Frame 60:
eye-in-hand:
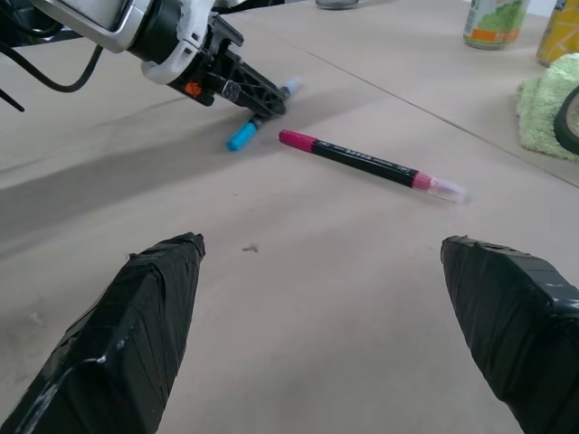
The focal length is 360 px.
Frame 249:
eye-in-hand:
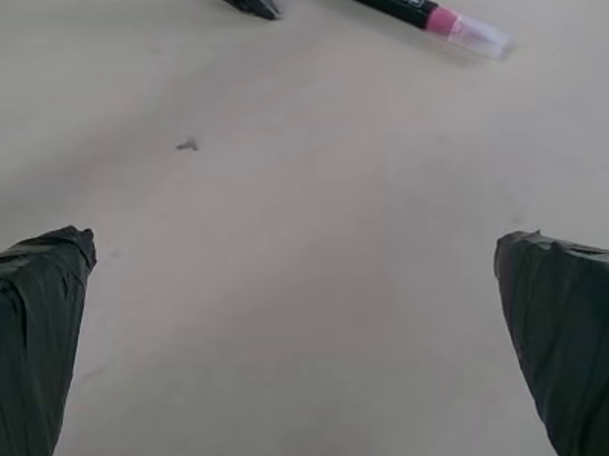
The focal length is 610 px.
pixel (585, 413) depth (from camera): 0.08 m
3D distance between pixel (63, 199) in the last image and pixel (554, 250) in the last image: 0.18 m
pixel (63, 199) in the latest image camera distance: 0.22 m
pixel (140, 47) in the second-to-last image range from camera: 0.23 m
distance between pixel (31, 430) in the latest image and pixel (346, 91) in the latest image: 0.20 m
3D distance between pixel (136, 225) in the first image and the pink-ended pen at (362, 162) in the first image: 0.15 m
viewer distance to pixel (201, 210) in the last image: 0.22 m
